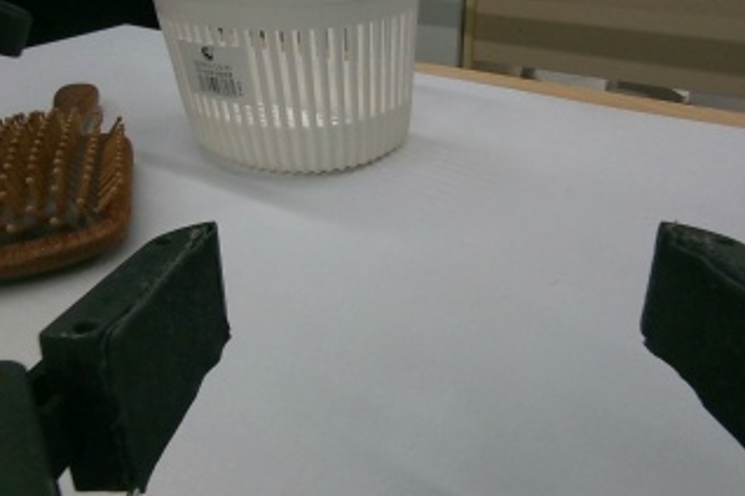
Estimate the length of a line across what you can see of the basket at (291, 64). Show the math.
Physical size: about 13.7 cm
Opposite edges: (169, 53), (415, 53)
Apparent size = 415 - 169 = 246 px
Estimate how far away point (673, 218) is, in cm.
24.8
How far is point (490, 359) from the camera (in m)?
0.176
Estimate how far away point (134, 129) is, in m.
0.352
